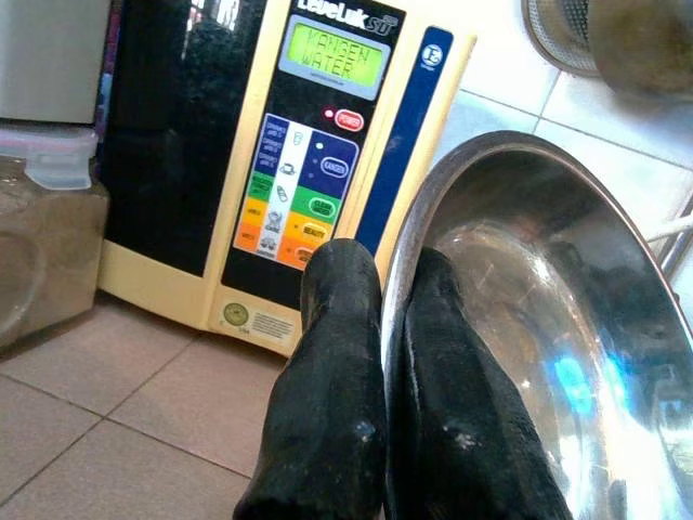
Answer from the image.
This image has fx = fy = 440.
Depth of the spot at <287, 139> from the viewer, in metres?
0.306

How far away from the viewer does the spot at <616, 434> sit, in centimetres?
18.1

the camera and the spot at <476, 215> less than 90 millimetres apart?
No

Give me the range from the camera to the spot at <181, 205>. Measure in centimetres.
32.5

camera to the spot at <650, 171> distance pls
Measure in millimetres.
460

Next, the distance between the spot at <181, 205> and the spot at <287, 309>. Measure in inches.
4.4

